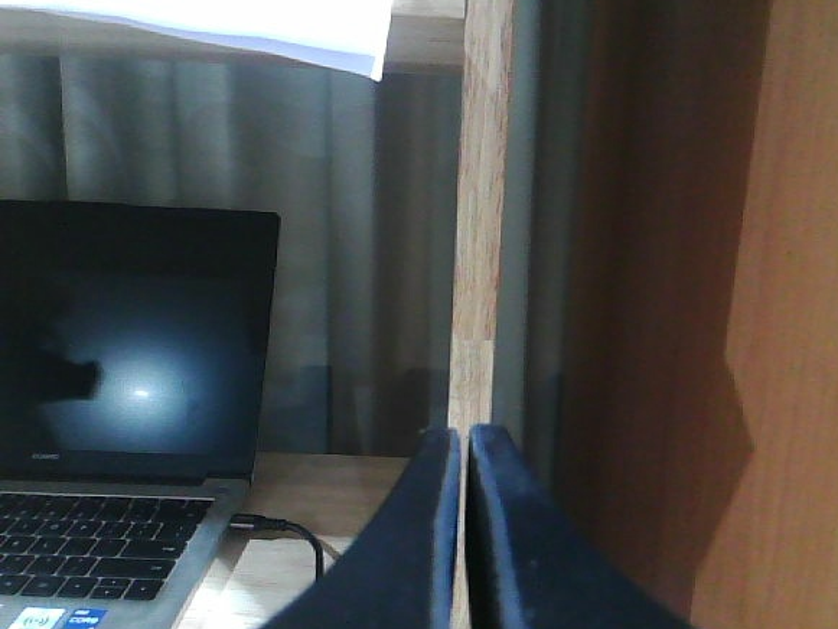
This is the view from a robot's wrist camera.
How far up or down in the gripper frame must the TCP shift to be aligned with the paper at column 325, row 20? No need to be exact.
up by 7 cm
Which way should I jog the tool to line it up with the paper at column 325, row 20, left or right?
left
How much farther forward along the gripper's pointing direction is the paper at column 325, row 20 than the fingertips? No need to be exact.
14 cm
